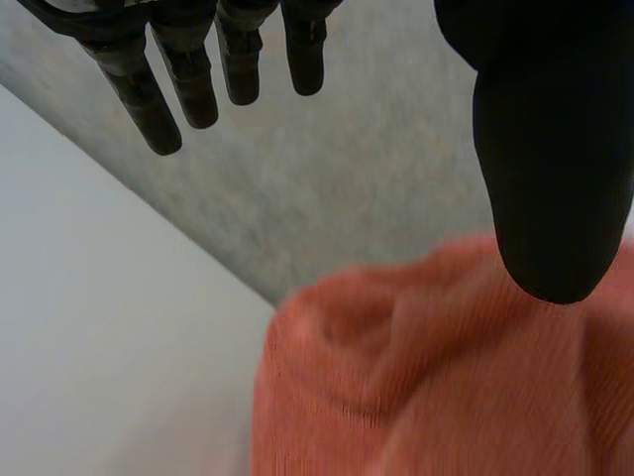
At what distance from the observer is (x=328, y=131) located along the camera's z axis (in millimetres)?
487

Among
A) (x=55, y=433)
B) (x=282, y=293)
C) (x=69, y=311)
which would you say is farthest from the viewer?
(x=282, y=293)

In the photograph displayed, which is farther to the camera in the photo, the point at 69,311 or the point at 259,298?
the point at 259,298

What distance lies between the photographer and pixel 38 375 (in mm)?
309

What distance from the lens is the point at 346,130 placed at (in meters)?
0.485

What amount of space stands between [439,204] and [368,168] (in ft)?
0.333

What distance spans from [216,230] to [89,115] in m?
0.222

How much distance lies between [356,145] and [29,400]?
1.345 feet

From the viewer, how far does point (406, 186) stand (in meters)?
0.491

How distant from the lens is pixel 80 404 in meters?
0.312

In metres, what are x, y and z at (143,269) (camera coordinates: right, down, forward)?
(-0.188, 0.030, 0.418)

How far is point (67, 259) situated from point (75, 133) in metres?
0.215

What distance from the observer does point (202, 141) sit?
1.634 ft

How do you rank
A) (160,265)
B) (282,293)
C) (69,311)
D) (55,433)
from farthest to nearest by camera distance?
(282,293) > (160,265) > (69,311) > (55,433)

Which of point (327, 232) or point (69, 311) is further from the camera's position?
point (327, 232)

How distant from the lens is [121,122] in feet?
1.642

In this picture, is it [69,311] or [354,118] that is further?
[354,118]

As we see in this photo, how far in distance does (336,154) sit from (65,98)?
1.177 ft

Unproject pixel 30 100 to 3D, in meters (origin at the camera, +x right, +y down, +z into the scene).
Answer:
(-0.376, -0.184, 0.504)

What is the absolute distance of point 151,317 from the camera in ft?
1.263

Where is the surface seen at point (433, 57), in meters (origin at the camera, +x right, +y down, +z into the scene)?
(0.139, -0.223, 0.467)

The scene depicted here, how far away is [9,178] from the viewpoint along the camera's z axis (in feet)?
1.329

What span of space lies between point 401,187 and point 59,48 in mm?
470
